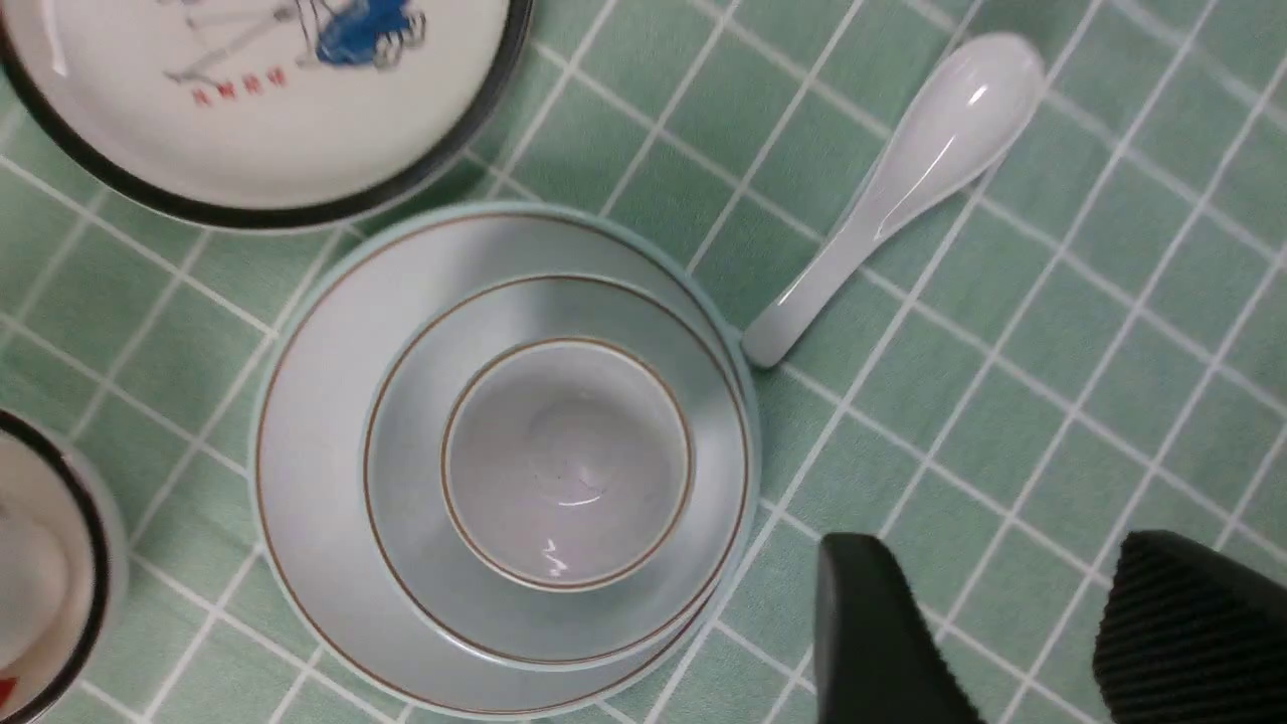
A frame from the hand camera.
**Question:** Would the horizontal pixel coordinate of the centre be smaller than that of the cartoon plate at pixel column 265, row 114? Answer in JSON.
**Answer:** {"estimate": "no"}

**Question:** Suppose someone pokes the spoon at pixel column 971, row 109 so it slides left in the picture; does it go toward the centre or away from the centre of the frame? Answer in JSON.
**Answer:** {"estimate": "toward the centre"}

